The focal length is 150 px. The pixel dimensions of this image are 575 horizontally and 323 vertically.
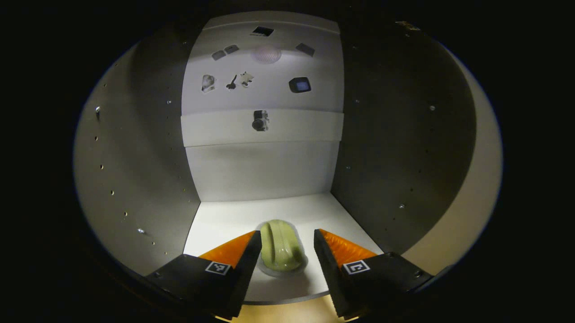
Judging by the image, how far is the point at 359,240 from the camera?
0.695 ft

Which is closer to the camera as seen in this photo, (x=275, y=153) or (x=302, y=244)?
(x=302, y=244)

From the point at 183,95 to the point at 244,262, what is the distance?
344mm

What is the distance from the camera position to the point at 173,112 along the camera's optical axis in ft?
0.650

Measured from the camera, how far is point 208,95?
0.234m

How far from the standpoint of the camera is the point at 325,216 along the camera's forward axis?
0.958 ft

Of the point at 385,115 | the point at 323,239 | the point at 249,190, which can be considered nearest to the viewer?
the point at 323,239

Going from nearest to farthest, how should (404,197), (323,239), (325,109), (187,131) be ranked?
(323,239) → (404,197) → (187,131) → (325,109)

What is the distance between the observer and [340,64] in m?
0.249

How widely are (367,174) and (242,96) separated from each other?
0.301 meters

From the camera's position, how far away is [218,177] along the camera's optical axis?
12.07 inches

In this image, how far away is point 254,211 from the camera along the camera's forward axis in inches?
12.14

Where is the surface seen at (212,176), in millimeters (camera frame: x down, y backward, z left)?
(35, -303, 172)

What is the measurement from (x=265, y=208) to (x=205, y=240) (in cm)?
16.4

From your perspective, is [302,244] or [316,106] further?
[316,106]

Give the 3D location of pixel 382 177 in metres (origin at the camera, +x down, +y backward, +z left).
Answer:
(0.027, -0.202, -0.161)

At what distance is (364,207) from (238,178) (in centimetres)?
28.4

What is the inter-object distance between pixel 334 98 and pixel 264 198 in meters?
0.326

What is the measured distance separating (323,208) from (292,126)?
0.227 meters

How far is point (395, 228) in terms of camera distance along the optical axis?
0.512 feet

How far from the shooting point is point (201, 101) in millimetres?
234

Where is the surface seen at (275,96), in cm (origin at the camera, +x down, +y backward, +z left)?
(-15.7, -26.6, 2.2)

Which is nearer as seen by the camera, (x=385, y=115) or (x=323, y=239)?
(x=323, y=239)
